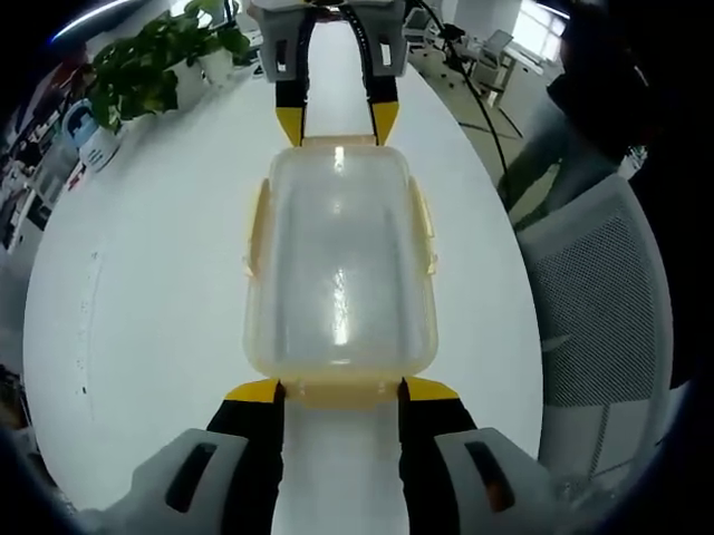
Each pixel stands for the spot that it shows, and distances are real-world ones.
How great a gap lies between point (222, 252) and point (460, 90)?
2.91 metres

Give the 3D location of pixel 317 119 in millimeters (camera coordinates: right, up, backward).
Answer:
(-51, 226, -301)

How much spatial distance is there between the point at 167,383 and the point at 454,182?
1.301 feet

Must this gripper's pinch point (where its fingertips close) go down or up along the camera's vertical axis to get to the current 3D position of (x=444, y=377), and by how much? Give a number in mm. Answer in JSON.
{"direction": "down", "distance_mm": 42}

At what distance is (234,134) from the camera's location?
0.29 metres

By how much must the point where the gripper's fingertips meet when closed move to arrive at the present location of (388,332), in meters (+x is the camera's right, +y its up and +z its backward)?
(0.028, 0.008, -0.033)

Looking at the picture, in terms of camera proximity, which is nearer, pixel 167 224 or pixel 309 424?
pixel 309 424

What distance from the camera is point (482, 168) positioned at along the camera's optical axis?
279 millimetres

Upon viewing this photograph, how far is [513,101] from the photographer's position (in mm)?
1534

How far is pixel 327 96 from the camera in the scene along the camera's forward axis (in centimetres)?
33.3

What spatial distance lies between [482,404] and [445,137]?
35.3 centimetres

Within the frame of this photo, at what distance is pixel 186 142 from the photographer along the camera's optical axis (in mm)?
290

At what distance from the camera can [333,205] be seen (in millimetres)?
176

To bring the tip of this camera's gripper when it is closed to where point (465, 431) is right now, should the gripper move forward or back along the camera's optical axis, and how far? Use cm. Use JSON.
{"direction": "back", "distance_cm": 6.5}

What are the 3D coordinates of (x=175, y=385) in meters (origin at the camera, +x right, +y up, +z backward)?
(-0.170, -0.111, -0.161)

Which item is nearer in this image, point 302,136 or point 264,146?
point 302,136

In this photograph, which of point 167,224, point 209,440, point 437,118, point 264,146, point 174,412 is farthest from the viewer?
point 437,118

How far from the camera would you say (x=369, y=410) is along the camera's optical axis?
0.547 feet

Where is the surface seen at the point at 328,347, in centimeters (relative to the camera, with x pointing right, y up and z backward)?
(-1.5, -5.1, -15.1)

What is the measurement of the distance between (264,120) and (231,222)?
0.653ft

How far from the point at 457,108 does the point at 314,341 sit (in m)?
2.40

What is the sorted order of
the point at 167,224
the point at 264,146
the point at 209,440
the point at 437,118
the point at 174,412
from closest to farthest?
the point at 209,440
the point at 174,412
the point at 167,224
the point at 264,146
the point at 437,118

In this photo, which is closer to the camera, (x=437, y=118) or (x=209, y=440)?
(x=209, y=440)

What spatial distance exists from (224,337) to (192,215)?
15.5 cm

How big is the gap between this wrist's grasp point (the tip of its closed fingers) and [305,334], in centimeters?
4.1

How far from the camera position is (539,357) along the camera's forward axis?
0.18 m

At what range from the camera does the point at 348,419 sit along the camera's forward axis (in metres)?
0.16
